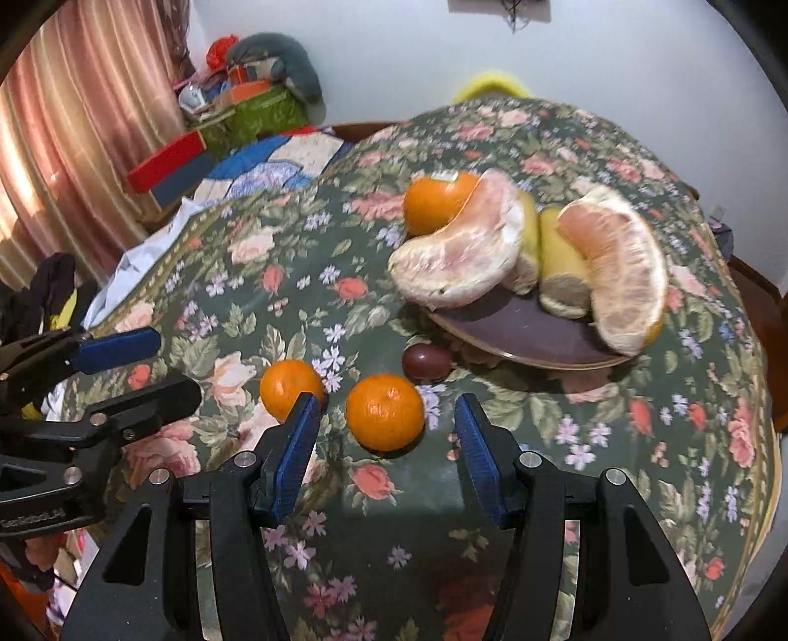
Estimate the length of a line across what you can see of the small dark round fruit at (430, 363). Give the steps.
Physical size ≈ 2.8 cm
Opposite edges: (401, 363), (453, 363)
Apparent size = 453 - 401 = 52 px
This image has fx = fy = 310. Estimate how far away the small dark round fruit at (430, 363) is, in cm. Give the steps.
Distance = focal length × physical size / apparent size = 310 × 2.8 / 52 = 16.7 cm
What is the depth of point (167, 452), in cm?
13.4
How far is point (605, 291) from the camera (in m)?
0.135
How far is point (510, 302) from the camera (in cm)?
18.3
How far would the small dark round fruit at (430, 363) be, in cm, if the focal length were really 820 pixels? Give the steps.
Distance = focal length × physical size / apparent size = 820 × 2.8 / 52 = 44.2 cm
